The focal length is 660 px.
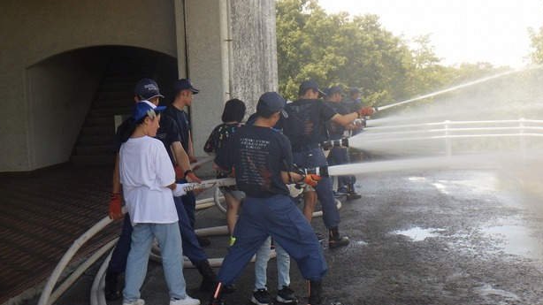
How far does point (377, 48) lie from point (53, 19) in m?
33.0

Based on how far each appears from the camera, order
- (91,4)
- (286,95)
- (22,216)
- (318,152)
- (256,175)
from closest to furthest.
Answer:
(256,175) → (318,152) → (22,216) → (91,4) → (286,95)

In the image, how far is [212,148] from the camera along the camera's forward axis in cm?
721

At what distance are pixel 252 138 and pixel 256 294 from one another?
4.49 ft

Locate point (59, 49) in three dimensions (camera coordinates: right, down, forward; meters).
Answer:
(-4.87, -2.38, 15.12)

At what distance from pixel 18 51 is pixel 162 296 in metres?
10.9

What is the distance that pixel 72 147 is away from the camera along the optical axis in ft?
58.8

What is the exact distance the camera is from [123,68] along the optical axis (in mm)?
20385

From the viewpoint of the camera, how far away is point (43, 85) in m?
15.9

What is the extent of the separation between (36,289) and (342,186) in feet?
21.0

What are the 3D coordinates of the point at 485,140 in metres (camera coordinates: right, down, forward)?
(14.84, -0.86, 46.11)

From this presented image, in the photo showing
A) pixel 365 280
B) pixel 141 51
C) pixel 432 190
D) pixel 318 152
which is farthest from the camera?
pixel 141 51

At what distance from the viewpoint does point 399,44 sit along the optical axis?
48.1m

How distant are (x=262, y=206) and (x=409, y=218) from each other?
443 cm

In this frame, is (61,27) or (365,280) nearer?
(365,280)

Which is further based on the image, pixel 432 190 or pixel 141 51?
pixel 141 51

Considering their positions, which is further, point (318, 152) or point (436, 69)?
point (436, 69)

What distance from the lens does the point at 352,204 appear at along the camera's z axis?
10748mm

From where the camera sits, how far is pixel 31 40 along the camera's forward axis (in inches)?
596

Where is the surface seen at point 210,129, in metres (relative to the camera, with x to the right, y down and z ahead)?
(-1.28, -0.48, 13.78)

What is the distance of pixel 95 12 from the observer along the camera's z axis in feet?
48.7

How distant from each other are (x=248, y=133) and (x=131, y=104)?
14283 mm

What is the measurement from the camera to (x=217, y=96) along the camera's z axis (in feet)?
44.9
